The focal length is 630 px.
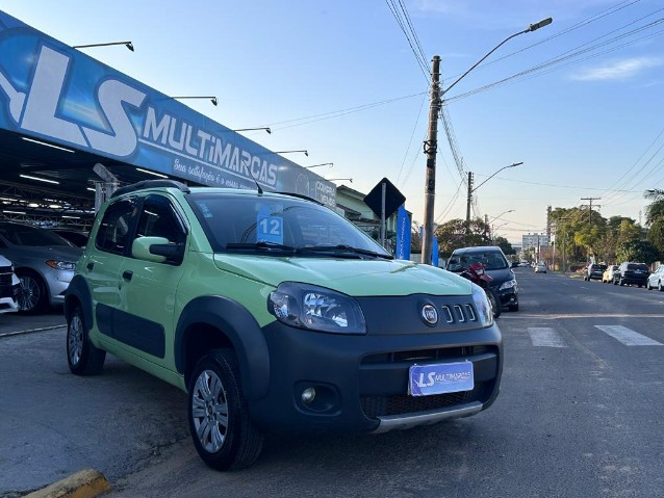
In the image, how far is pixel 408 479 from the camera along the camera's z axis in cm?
376

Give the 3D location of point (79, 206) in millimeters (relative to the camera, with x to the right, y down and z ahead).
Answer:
(-9738, -1646, 23667)

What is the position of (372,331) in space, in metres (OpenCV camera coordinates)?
(0.22, 0.45, 3.47)

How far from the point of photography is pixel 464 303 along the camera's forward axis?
398cm

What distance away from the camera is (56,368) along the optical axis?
20.3 feet

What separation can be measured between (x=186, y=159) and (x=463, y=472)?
11.5m

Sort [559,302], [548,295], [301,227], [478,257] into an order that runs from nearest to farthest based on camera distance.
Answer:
[301,227]
[478,257]
[559,302]
[548,295]

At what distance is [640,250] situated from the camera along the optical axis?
60.2 m

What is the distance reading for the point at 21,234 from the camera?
35.6 feet

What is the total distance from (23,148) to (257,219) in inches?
333

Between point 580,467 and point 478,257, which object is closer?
point 580,467

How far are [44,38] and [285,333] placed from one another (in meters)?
8.31

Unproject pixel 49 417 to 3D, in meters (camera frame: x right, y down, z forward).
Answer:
(-2.10, 1.26, 4.56)

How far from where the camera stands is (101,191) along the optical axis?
11.3 meters

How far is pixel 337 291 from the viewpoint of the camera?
3521 millimetres

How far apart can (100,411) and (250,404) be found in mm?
1932

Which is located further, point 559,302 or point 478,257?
point 559,302

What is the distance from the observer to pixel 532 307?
690 inches

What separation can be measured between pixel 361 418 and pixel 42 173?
13828 mm

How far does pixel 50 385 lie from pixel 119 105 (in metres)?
7.35

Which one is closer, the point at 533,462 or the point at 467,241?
the point at 533,462

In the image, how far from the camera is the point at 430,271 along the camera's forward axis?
14.4 ft

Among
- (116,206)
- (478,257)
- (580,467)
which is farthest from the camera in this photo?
(478,257)
